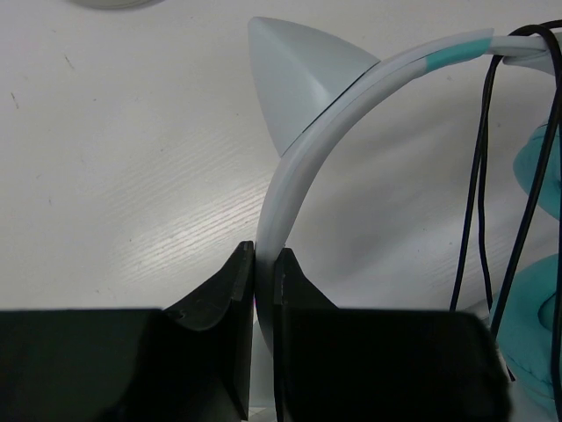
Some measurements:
Operator: Check whether the distance from the camera to the cat ear seen at [294, 79] is below 11 inches.
Robot: Yes.
Operator: Give the 3D distance separating point [530, 50] and the pale headband seen at [299, 167].
Robot: Roughly 3.8 inches.
Operator: Is the pale headband seen at [299, 167] nearer than 3.4 inches to the camera or not?
Robot: No.
Operator: If I'm looking through this camera, how far away is point [290, 213]?
Robot: Roughly 4.7 inches.
Operator: Identify the one closer to the camera: point [205, 221] or point [530, 50].
Robot: Point [530, 50].
Operator: In this picture, how far from the camera is point [484, 303]?
Robot: Roughly 12.4 inches.
Operator: Which is the more faraway one, point [182, 235] or point [304, 125]?
Robot: Point [182, 235].
Operator: In this picture, how far from the camera is point [410, 291]?
Robot: Roughly 12.5 inches.
